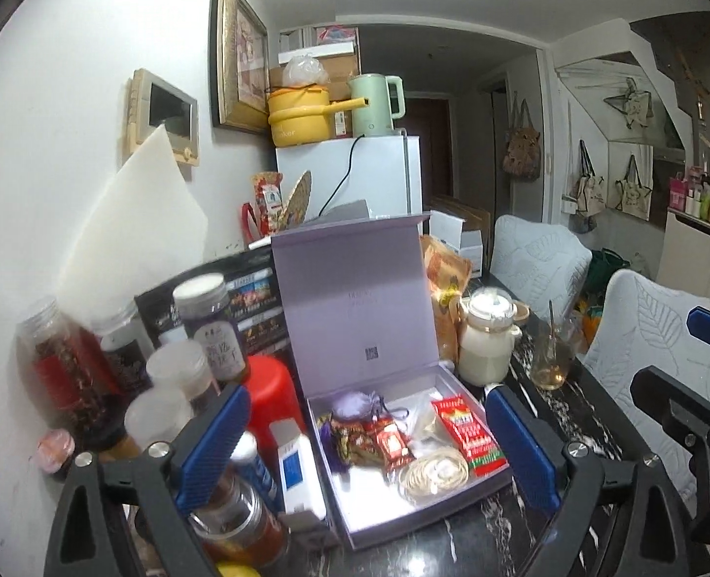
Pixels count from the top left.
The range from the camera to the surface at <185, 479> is 5.9 cm.
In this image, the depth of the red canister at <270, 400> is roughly 30.4 cm.
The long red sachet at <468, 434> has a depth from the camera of 33.7 cm.
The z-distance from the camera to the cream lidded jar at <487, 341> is 43.0 cm.
